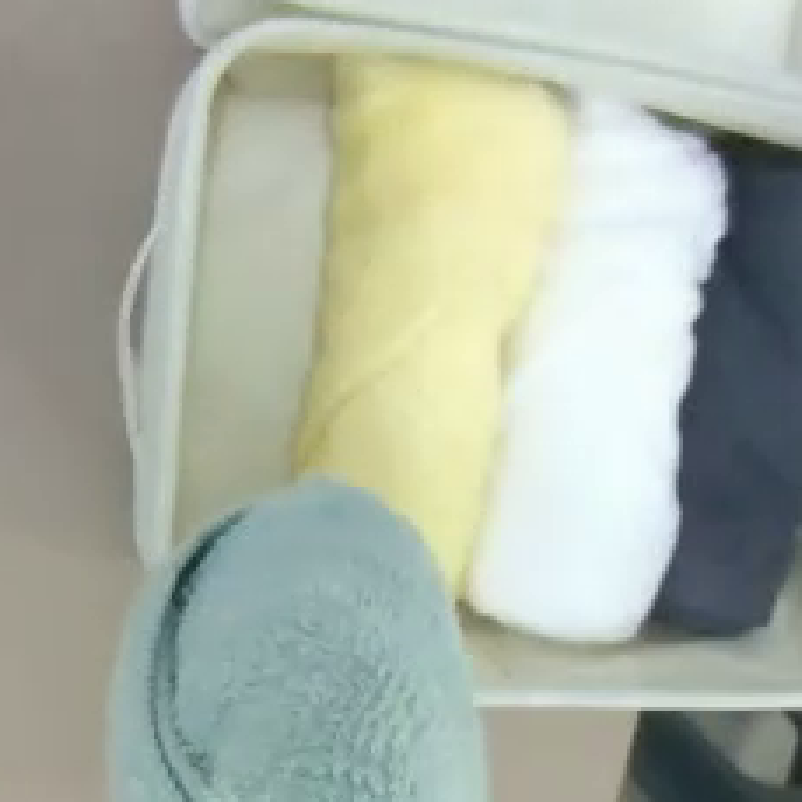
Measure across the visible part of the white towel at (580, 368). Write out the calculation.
True span ≈ 6.8 cm
Edges: (511, 356), (683, 388)
Span in pixels = √((683 − 511)² + (388 − 356)²) = 175 px
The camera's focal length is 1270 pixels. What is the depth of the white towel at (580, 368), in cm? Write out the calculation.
Distance = focal length × true span ÷ span in pixels = 1270 × 6.8 ÷ 175 = 49.3 cm
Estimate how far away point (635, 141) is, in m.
0.444
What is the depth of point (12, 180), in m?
0.491
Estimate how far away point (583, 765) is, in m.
0.622
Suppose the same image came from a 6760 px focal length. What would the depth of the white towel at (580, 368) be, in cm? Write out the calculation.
Distance = focal length × true span ÷ span in pixels = 6760 × 6.8 ÷ 175 = 262.7 cm
